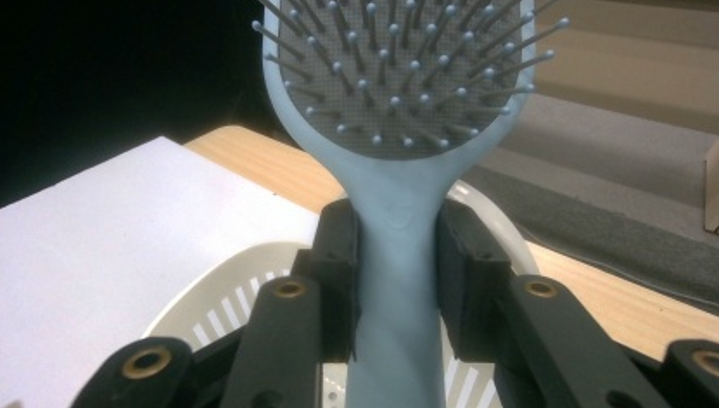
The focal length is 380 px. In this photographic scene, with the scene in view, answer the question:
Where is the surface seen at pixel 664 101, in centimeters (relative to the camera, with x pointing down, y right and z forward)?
(-33.0, 97.7, 119.0)

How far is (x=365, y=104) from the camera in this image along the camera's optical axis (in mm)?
88

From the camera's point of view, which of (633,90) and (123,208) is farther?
(633,90)

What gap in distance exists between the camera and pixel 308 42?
3.30 inches

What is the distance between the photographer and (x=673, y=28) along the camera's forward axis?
1068 mm

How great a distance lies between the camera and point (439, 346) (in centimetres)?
9.4

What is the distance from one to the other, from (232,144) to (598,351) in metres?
0.47

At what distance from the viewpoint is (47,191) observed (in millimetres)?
378

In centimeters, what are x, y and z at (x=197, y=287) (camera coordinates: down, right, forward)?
(3.5, -6.7, 15.6)

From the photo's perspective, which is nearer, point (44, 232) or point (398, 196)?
point (398, 196)

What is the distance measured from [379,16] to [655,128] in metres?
2.31

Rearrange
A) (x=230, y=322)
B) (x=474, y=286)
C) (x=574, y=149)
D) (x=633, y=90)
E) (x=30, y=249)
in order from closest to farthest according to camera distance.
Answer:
1. (x=474, y=286)
2. (x=230, y=322)
3. (x=30, y=249)
4. (x=633, y=90)
5. (x=574, y=149)

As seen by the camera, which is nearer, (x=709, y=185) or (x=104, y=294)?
(x=104, y=294)

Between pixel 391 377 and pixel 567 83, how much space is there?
4.896ft

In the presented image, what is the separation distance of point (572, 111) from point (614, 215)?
85.6 cm

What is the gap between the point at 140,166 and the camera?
1.350ft

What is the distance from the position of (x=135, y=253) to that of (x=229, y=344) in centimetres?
29.6

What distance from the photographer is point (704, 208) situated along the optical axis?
1.37 meters

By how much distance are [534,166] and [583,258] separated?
0.45 meters

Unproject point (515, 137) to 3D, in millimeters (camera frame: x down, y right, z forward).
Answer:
(-316, 744, 1779)

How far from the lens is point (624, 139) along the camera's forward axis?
176.5 cm

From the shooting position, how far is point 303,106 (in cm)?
8.9

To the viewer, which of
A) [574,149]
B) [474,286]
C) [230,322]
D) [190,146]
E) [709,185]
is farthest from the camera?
[574,149]
